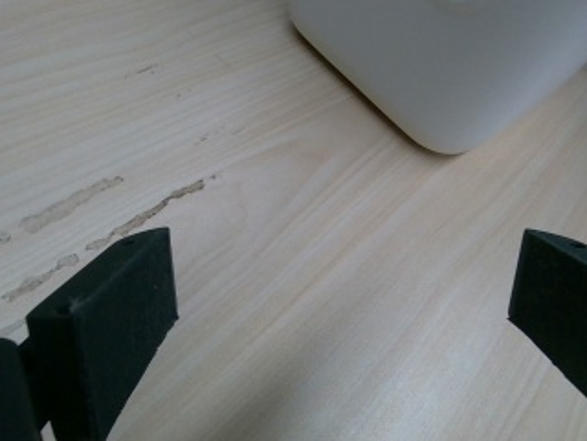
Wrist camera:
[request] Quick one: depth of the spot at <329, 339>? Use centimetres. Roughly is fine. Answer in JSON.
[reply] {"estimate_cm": 18}
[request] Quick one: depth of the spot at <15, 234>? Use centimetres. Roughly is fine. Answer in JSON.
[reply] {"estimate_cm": 17}
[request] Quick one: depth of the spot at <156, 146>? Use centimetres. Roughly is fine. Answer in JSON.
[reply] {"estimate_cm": 21}
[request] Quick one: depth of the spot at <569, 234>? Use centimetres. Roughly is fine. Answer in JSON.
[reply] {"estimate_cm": 25}
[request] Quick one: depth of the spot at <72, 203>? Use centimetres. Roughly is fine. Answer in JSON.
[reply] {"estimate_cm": 18}
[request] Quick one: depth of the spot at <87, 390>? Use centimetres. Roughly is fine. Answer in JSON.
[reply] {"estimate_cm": 6}
